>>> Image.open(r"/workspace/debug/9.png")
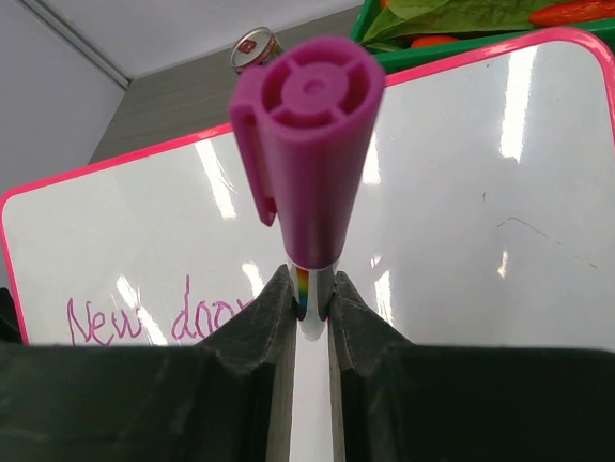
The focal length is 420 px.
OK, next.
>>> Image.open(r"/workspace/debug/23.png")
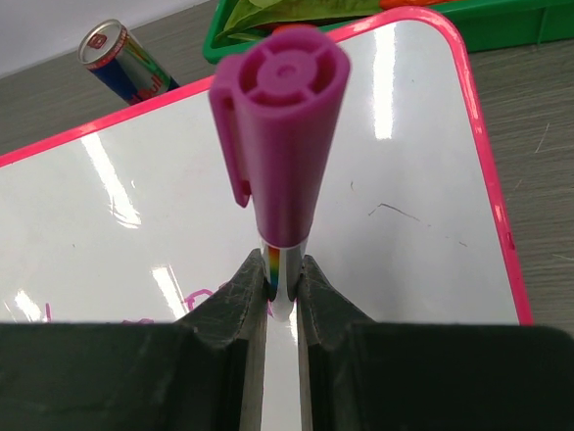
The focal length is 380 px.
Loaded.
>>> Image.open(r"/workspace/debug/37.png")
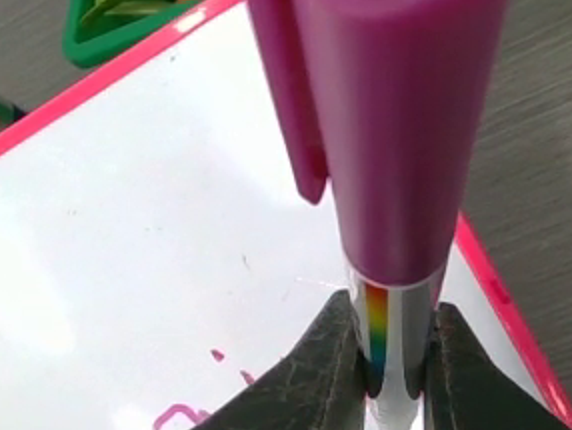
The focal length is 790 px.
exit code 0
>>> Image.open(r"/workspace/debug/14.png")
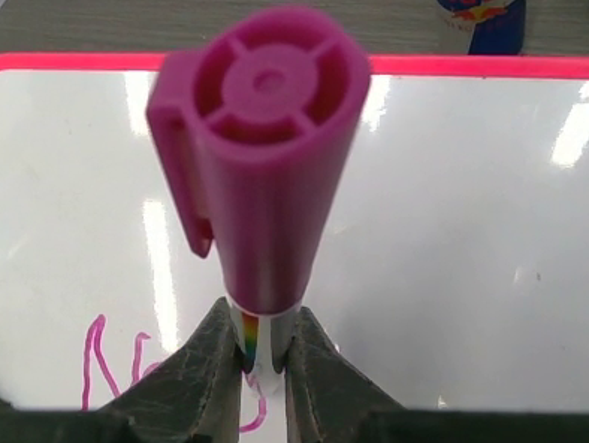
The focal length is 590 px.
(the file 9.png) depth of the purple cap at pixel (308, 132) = 0.04 m
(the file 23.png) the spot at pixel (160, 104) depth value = 0.19 m
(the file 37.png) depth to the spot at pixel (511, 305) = 0.21 m
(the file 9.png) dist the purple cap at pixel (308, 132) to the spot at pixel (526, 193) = 0.18 m
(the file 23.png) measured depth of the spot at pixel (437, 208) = 0.17 m
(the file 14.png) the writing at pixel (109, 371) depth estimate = 0.21 m
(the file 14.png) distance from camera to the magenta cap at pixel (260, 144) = 0.05 m
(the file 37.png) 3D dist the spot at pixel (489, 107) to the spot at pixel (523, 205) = 0.06 m
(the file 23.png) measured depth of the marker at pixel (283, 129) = 0.04 m
